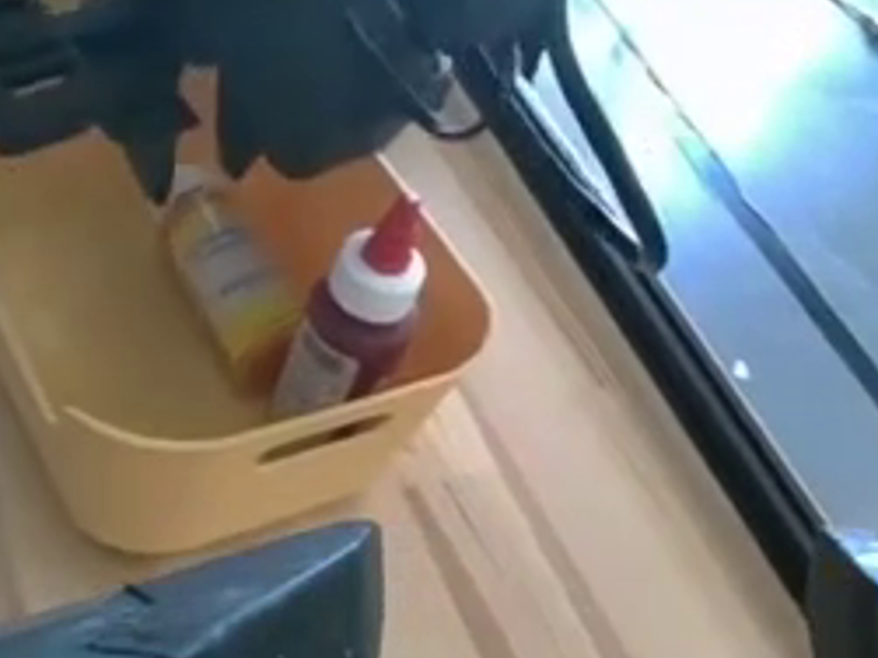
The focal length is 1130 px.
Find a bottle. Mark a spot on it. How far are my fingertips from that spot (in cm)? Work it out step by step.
Where the fingertips would meet: pixel (613, 569), depth: about 10.9 cm
Bottle: pixel (348, 351), depth: about 35.4 cm
Ahead = object depth - fingertip depth = 35.4 - 10.9 = 24.5 cm
Right of the fingertips: about -5.9 cm
Down from the fingertips: about -2.6 cm
Straight-line distance = sqrt(ahead^2 + right^2 + down^2) = sqrt(24.5^2 + (-5.9)^2 + (-2.6)^2) = 25.3 cm
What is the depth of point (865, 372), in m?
2.049
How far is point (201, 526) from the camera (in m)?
0.350
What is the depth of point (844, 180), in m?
2.489
